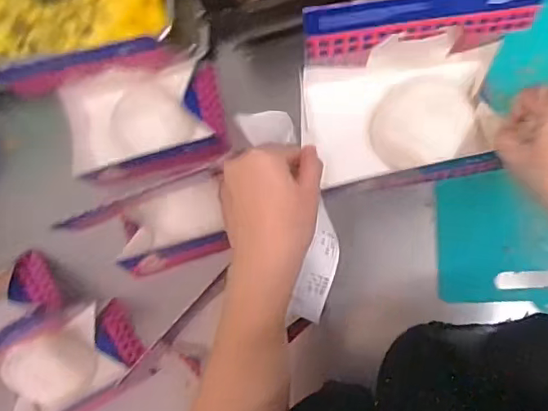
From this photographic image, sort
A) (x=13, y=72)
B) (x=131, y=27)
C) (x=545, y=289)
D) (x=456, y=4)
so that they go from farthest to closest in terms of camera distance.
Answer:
1. (x=131, y=27)
2. (x=13, y=72)
3. (x=545, y=289)
4. (x=456, y=4)

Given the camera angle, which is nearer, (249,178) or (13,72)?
(249,178)

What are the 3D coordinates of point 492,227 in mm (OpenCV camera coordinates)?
(242, 26, 594)

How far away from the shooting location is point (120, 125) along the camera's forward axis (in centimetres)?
70.2

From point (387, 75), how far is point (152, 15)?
0.314 metres

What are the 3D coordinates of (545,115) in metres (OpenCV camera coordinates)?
(0.205, -0.067, 0.413)

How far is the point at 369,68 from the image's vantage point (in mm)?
531

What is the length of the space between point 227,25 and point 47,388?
48.3 cm

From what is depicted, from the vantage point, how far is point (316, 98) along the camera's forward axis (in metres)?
0.526

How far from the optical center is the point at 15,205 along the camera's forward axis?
87.6 cm

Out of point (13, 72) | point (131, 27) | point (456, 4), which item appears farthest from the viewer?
point (131, 27)

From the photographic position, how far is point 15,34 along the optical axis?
77.1 cm

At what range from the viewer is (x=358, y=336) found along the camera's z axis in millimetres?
749

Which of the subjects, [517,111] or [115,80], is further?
[115,80]

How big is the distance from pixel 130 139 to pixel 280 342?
374 millimetres

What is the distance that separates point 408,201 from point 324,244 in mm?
287

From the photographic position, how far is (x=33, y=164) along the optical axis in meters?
0.867

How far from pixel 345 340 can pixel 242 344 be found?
348 mm

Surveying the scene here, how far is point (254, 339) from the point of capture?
0.432m

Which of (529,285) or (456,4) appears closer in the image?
(456,4)

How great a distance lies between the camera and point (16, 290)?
2.323ft

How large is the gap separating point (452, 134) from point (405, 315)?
0.341 m

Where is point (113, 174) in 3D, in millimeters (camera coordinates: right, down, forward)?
(-188, -33, 713)
